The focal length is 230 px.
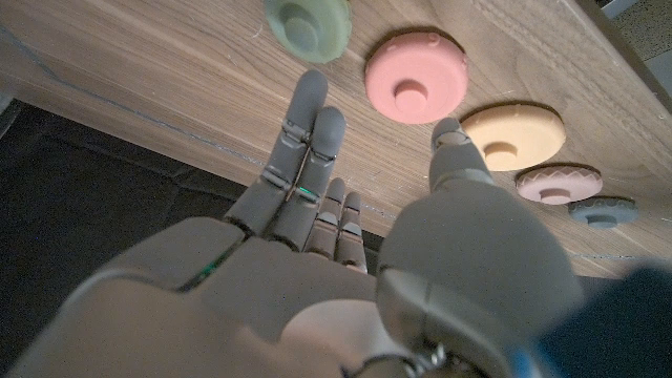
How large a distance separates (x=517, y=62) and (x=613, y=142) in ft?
0.437

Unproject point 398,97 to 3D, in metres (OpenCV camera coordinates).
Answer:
(0.049, -0.077, 0.196)

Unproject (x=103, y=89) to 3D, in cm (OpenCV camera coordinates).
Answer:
(-38.7, -16.3, 38.5)

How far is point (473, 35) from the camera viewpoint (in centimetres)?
16.2

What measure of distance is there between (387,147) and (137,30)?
30.1 centimetres

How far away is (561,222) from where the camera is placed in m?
0.386

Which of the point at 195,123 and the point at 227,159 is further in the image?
the point at 227,159

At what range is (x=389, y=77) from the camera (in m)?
0.189

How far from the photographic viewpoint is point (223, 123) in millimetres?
382

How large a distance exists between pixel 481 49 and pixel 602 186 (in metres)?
0.218

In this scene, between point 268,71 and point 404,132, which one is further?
point 404,132

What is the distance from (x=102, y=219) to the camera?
1.916 feet

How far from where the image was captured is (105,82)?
36.0 centimetres

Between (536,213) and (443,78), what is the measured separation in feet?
1.093

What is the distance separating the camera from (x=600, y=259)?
50.2cm

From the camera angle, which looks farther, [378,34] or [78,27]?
[78,27]

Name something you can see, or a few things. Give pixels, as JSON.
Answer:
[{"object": "green ring", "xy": [308, 25]}]

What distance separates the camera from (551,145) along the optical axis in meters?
0.212
